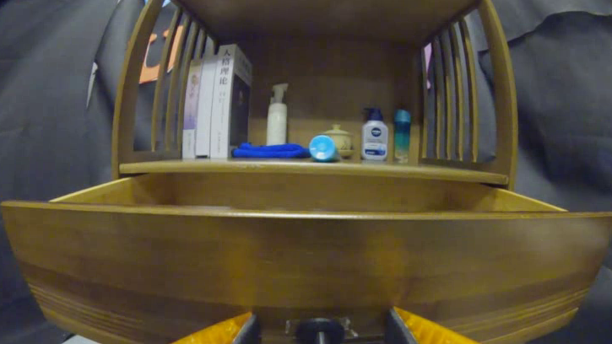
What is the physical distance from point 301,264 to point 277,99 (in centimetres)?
56.5

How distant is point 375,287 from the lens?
126 mm

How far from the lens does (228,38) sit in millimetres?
638

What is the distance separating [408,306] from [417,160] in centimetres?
56.9

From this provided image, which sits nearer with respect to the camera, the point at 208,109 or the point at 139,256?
the point at 139,256

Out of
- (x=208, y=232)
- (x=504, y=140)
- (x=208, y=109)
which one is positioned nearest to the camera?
(x=208, y=232)

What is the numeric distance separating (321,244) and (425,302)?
0.252ft

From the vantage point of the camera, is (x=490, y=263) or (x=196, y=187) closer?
(x=490, y=263)

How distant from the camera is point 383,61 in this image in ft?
2.111

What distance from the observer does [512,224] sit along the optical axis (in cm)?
12.1

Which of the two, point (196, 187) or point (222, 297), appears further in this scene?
point (196, 187)

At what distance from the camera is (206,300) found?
127mm

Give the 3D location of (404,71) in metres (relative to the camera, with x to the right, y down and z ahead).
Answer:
(0.253, -0.316, 0.642)

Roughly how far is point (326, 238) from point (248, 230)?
0.120 feet

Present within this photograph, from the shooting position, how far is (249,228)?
12.2 centimetres

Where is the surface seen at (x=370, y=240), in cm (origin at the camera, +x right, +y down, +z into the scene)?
(3.0, 3.7, 12.3)

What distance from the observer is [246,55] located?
65.5cm

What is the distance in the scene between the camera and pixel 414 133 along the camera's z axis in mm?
639

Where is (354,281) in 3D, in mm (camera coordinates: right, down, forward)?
(24, 63, 125)

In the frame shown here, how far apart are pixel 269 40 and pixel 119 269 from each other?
70.9 cm

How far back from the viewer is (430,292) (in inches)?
4.98

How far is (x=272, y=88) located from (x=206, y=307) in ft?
2.051

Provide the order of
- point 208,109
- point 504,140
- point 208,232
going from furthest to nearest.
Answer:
point 208,109
point 504,140
point 208,232
